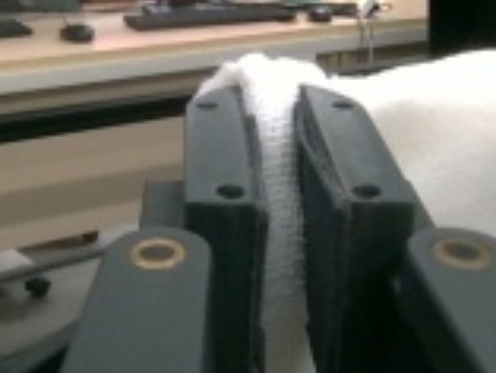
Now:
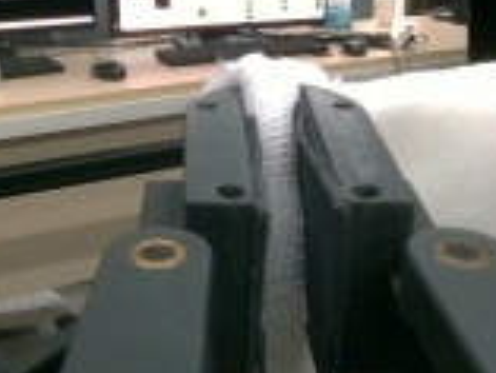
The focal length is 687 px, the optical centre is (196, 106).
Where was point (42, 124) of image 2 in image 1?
[9, 83]
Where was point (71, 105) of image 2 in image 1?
[38, 66]
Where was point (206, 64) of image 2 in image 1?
[174, 30]
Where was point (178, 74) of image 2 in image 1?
[145, 38]
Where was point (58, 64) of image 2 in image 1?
[26, 28]
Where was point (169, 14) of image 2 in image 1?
out of view
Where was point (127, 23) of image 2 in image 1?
out of view
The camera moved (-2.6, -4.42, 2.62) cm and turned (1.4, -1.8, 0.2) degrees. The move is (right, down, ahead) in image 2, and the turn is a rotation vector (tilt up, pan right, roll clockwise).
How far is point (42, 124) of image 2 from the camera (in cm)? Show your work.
Same point in image 1: (9, 83)
Lens distortion: small
Corrected for the turn = (9, 83) rotated by (-1.4, 1.8, -0.2) degrees = (32, 101)
Parallax in y = 101 - 124 = -23 px
Pixels from centre = 101 - 106 = -5 px
Depth = (focal length · move down - pixels from centre · move ahead) / parallax = (687 · (-4.42) - (-5) · 2.62) / (-23) = (-3036.54 - (-13.1)) / (-23) = -3023.44 / (-23) = 131.5 cm
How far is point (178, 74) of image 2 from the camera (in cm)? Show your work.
Same point in image 1: (145, 38)
Lens distortion: small
Corrected for the turn = (145, 38) rotated by (-1.4, 1.8, -0.2) degrees = (167, 55)
Parallax in y = 55 - 74 = -19 px
Pixels from centre = 55 - 106 = -51 px
Depth = (focal length · move down - pixels from centre · move ahead) / parallax = (687 · (-4.42) - (-51) · 2.62) / (-19) = (-3036.54 - (-133.62)) / (-19) = -2902.92 / (-19) = 152.8 cm
